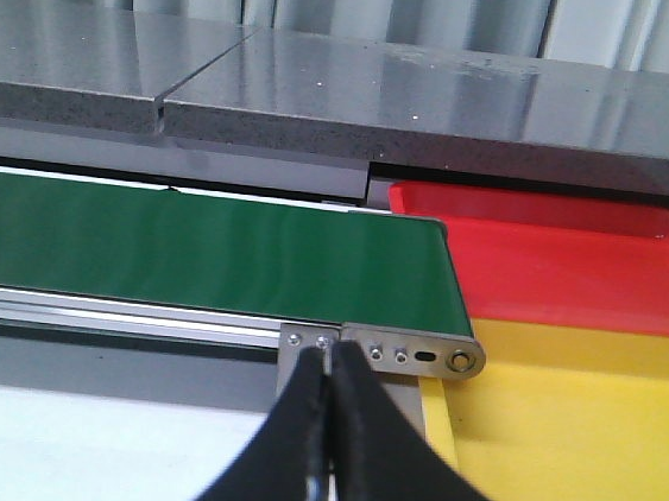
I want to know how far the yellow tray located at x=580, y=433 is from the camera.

approx. 36.5 cm

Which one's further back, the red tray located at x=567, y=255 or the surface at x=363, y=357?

the red tray located at x=567, y=255

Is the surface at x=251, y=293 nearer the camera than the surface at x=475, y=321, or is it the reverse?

the surface at x=251, y=293

